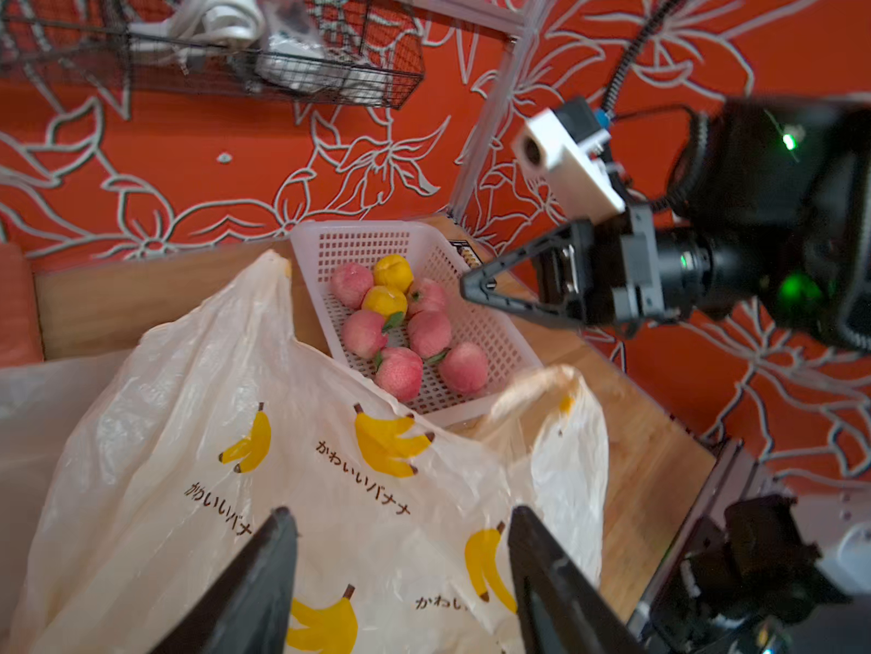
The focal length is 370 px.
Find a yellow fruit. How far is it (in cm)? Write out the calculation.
Pixel: (394, 276)
Edges: (375, 265), (413, 278)
Apparent size = √((413 - 375)² + (278 - 265)²) = 40 px
Real size ≈ 6.4 cm
Distance from the camera = focal length · real size / apparent size = 370 · 6.4 / 40 = 59.2 cm
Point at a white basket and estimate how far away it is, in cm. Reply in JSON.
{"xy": [325, 243], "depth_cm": 57.3}
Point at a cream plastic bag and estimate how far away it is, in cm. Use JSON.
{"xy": [231, 425], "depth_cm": 21.6}
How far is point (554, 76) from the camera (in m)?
0.743
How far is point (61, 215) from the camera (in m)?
0.467
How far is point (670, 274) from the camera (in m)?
0.211
